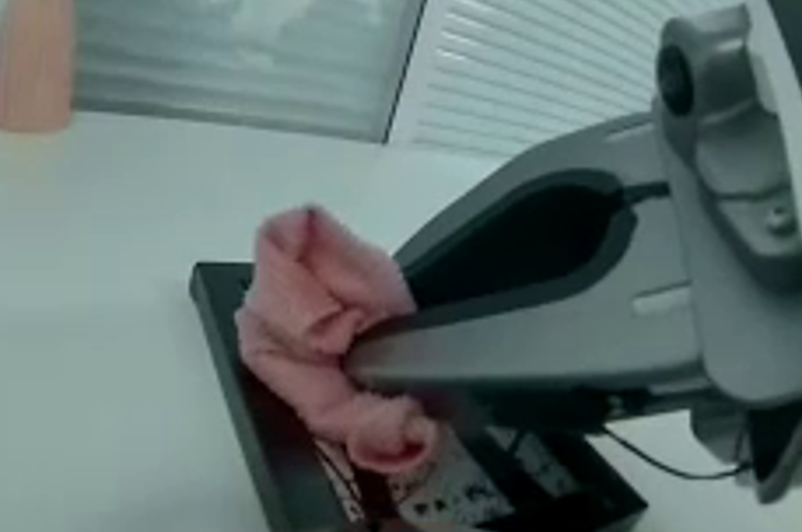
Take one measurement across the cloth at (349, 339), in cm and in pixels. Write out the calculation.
Real span ≈ 5.0 cm
Opposite edges: (283, 402), (405, 287)
Span in the image = √((405 − 283)² + (402 − 287)²) = 168 px
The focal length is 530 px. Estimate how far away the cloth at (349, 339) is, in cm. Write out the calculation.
Distance from the camera = focal length × real span / span in the image = 530 × 5.0 / 168 = 15.8 cm
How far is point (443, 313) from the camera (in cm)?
13.9
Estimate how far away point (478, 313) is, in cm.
13.1
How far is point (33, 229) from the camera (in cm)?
22.1
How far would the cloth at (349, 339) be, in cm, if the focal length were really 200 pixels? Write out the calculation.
Distance from the camera = focal length × real span / span in the image = 200 × 5.0 / 168 = 6.0 cm
